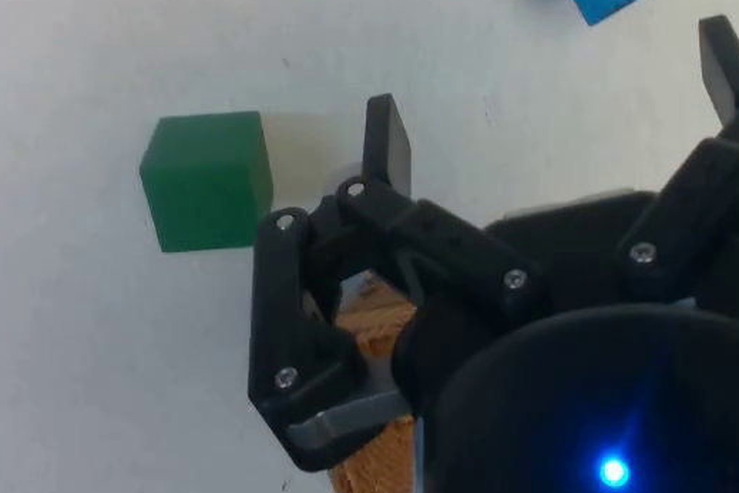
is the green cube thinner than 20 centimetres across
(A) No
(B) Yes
B

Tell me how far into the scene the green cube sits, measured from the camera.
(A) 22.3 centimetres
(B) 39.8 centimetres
B

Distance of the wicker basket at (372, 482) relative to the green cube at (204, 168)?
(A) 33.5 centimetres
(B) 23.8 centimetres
B

